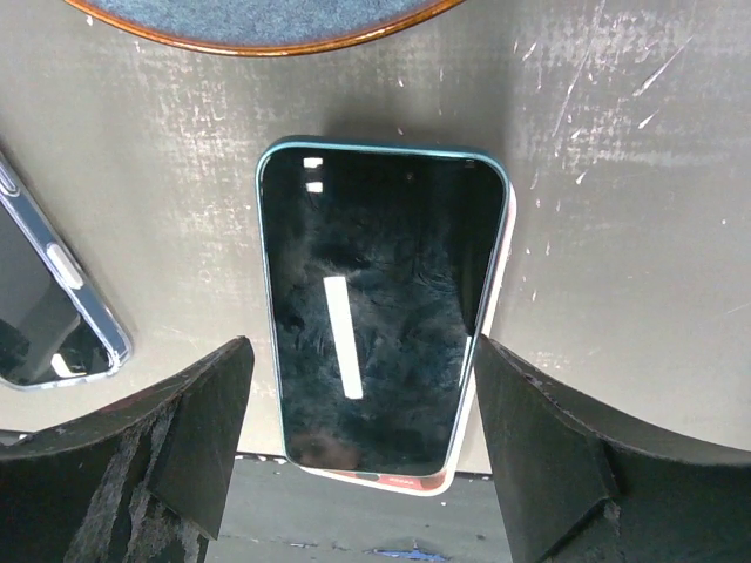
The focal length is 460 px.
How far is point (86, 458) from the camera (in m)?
0.06
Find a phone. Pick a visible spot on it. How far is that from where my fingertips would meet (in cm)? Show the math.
Where the fingertips would meet: at (363, 348), depth ≈ 14.9 cm
Phone: at (381, 235), depth ≈ 13.4 cm
Ahead = object depth - fingertip depth = 13.4 - 14.9 = -1.5 cm
Right of the fingertips ≈ 0.6 cm
Down from the fingertips ≈ -3.5 cm
Total distance = sqrt(ahead^2 + right^2 + down^2) = sqrt((-1.5)^2 + 0.6^2 + (-3.5)^2) = 3.9 cm
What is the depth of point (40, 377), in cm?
21.2
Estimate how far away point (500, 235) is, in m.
0.13
